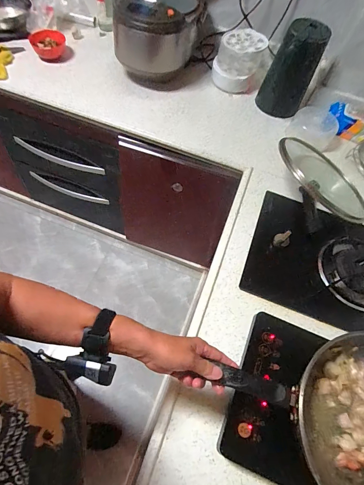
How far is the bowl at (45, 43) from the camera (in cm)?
103.9
